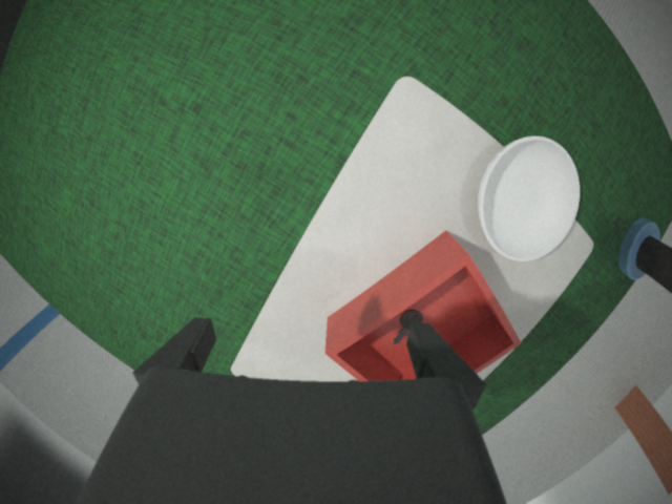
Depth estimate for the bin at (x=438, y=308), please. In millimeters, please. Return JSON. -> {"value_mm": 315}
Relative to the bowl at (x=528, y=198), how far back does the key at (x=405, y=321) sit? In millimeters, please. Return JSON. -> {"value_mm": 56}
Pixel (x=399, y=374) or pixel (x=236, y=89), farther from camera? Return JSON. -> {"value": "pixel (x=399, y=374)"}
Estimate how far from the lens pixel (x=140, y=171) is. In millimeters, please. Return JSON. -> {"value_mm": 262}
Say the depth of pixel (x=525, y=422). In millimeters, please. Return JSON. -> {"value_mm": 1617}
So how far away from us is pixel (x=120, y=320) in this picture? In millimeters, please. Return JSON. -> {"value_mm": 342}
